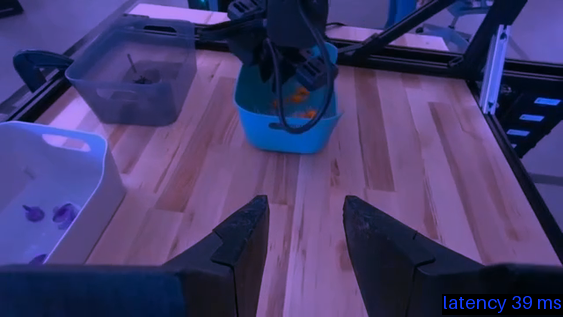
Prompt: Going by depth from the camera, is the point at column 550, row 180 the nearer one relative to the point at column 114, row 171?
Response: no

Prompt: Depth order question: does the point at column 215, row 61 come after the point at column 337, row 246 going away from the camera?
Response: yes

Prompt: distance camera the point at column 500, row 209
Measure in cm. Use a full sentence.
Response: The camera's distance to the point at column 500, row 209 comes out to 37.5 centimeters.

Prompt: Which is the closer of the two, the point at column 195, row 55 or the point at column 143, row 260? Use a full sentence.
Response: Weighing the point at column 195, row 55 against the point at column 143, row 260 for camera distance, the nearer is the point at column 143, row 260.

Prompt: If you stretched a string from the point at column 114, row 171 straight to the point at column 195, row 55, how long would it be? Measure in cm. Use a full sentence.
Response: distance from the point at column 114, row 171 to the point at column 195, row 55 is roughly 29.3 centimeters

